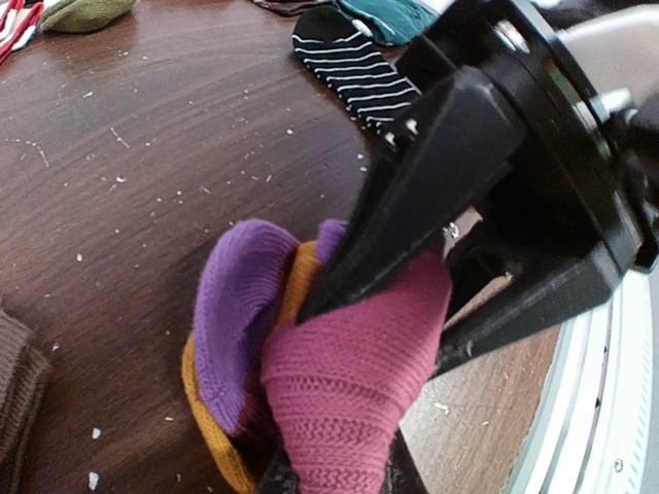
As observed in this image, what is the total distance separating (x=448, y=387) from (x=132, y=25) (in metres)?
0.300

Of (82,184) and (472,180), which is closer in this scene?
(472,180)

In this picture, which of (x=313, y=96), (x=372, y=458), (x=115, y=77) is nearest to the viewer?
(x=372, y=458)

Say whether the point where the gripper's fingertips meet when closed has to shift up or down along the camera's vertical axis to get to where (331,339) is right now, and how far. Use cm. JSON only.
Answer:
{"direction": "up", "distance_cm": 3.4}

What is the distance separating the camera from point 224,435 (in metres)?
0.084

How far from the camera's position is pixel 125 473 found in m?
0.078

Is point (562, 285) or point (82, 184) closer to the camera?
point (562, 285)

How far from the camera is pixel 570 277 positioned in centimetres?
7.2

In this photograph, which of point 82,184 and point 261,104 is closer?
point 82,184

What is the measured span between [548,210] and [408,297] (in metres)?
0.048

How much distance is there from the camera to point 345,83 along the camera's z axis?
0.712 feet

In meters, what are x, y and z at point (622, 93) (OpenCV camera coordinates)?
(0.071, -0.041, 0.060)

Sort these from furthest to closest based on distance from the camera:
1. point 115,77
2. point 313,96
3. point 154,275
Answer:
point 313,96 > point 115,77 > point 154,275

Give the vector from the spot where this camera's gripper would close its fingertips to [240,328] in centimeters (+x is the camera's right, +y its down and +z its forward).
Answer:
(-2.9, -3.2, 0.3)

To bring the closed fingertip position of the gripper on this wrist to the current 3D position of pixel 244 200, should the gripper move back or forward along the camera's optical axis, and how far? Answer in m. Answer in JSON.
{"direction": "forward", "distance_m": 0.051}

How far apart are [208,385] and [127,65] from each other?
191mm

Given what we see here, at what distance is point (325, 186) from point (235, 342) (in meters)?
0.097

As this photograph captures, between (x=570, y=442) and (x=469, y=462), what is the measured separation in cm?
8.4

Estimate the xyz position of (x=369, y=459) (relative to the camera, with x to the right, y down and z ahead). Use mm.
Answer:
(6, 41, 62)

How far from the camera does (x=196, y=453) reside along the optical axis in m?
0.090

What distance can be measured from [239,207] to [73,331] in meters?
0.083

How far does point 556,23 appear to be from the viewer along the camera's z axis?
7.2 centimetres

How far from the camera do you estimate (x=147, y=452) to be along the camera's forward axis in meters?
0.084

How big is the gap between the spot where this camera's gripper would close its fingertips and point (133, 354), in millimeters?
72

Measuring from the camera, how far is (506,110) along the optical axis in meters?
0.063

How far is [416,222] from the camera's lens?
7.6 cm

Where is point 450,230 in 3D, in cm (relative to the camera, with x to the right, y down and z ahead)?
(6.3, -1.5, 18.9)
